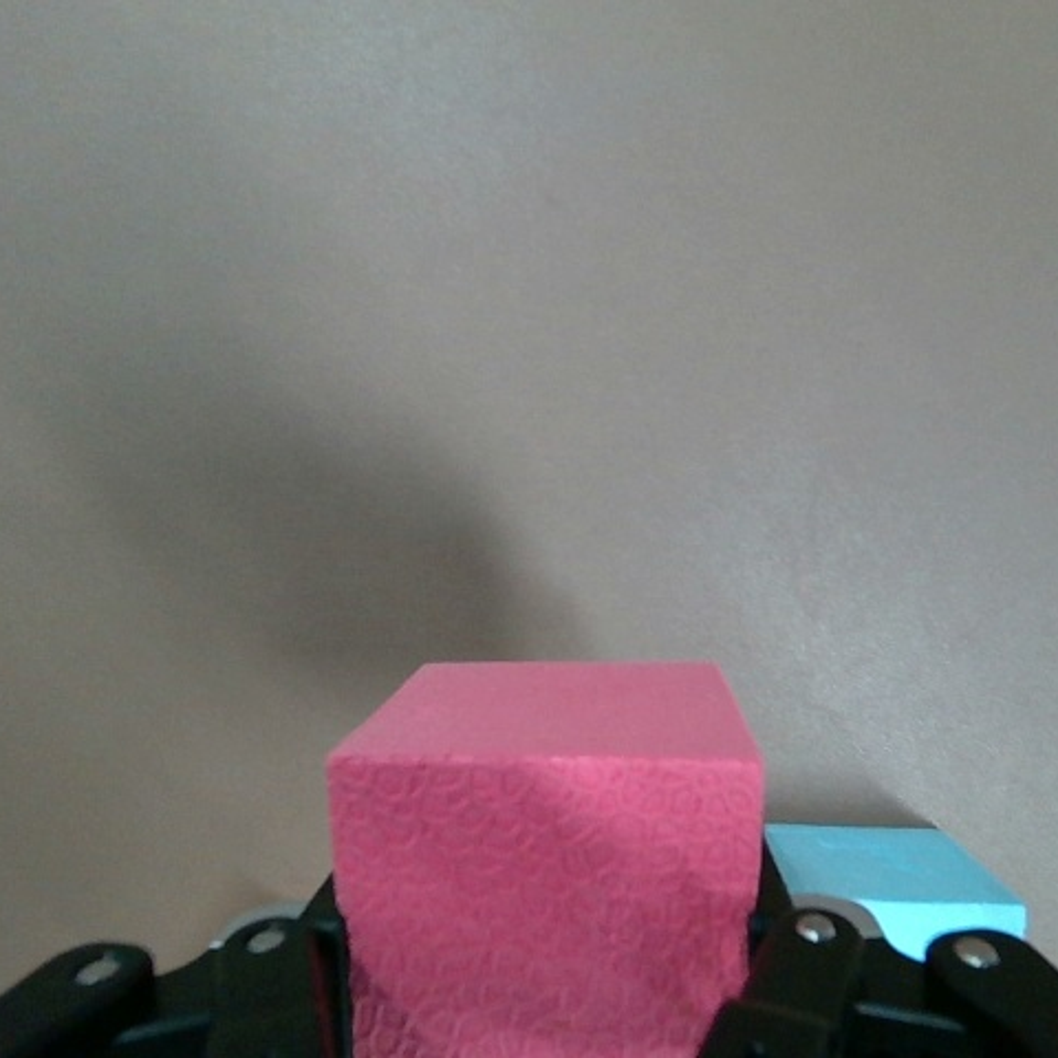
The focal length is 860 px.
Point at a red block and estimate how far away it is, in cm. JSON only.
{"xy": [549, 825], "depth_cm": 11.2}
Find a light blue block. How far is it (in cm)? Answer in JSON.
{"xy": [915, 880], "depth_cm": 24.3}
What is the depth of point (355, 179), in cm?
27.7
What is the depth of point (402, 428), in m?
0.279
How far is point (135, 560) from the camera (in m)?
0.276
